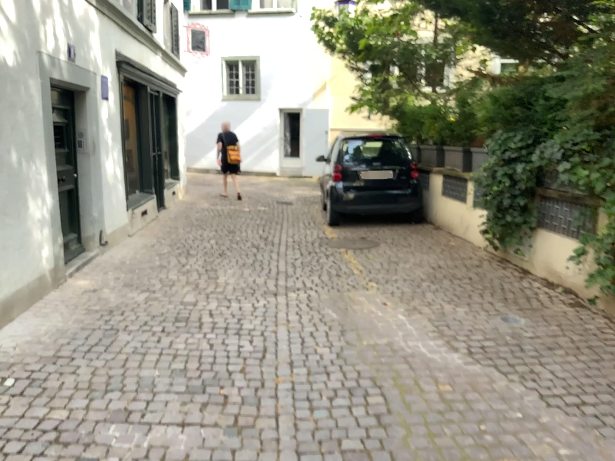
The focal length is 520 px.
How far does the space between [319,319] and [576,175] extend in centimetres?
240

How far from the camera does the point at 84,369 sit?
122 inches

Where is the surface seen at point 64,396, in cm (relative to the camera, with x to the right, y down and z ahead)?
(-128, 90, 280)

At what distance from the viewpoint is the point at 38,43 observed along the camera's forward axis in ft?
14.6

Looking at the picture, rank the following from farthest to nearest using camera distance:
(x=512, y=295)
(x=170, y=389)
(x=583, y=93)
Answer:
(x=512, y=295)
(x=583, y=93)
(x=170, y=389)

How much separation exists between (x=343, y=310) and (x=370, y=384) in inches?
53.4

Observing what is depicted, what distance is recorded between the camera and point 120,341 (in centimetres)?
358

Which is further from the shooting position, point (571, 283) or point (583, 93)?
point (571, 283)

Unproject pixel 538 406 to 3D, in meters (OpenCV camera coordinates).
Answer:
(1.27, 0.94, 2.78)

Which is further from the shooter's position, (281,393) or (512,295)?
(512,295)

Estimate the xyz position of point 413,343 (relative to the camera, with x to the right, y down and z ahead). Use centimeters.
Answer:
(78, 79, 363)

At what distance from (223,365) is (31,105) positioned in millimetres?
2716

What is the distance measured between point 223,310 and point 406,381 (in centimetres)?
183

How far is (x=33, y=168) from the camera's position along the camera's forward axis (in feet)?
14.0

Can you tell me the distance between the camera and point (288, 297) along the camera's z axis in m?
4.72

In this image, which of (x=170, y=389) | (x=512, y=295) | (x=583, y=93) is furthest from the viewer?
(x=512, y=295)

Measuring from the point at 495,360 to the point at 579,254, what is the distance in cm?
180

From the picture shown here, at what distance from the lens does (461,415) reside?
2.68 meters

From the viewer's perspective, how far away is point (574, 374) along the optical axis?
3131mm

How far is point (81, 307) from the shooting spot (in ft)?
13.9

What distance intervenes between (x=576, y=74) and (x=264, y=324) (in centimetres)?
329

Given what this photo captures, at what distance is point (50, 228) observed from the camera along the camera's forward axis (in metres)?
4.62

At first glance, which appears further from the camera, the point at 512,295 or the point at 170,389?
the point at 512,295
